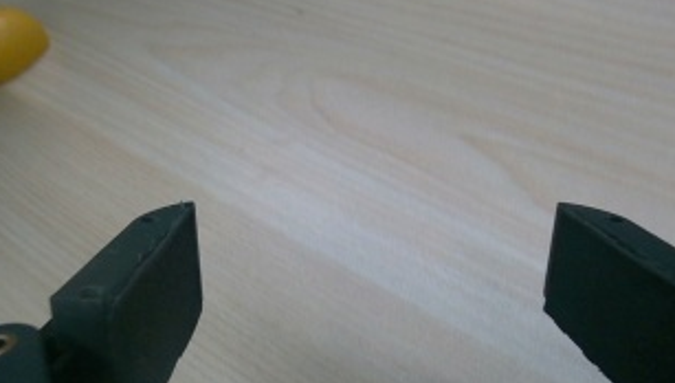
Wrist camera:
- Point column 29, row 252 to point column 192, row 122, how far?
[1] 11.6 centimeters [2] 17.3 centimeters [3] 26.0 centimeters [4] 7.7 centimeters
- [4] 7.7 centimeters
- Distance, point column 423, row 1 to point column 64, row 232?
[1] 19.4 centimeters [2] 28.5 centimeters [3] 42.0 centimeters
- [1] 19.4 centimeters
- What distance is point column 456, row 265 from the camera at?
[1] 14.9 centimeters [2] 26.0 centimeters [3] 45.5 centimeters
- [1] 14.9 centimeters
